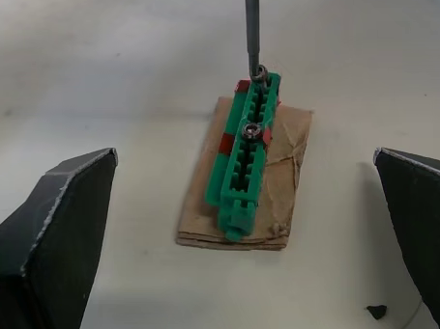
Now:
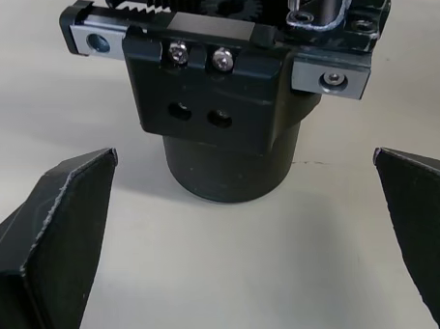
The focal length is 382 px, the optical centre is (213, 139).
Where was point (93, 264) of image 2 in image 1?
on the gripper
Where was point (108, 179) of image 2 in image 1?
on the gripper
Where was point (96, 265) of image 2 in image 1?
on the gripper
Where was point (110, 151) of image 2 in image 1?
on the gripper
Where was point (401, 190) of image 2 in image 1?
on the gripper
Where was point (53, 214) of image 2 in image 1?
on the gripper
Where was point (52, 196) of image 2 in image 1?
on the gripper
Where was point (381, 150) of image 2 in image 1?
on the gripper
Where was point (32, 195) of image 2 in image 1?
on the gripper
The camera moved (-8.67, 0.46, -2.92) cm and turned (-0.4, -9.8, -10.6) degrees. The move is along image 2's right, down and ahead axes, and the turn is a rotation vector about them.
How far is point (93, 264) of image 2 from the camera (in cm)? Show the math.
In image 1: it moves with the camera, so can't triangulate
Estimated depth: about 8.3 cm
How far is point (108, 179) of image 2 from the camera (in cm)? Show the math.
In image 1: it moves with the camera, so can't triangulate
Estimated depth: about 9.5 cm
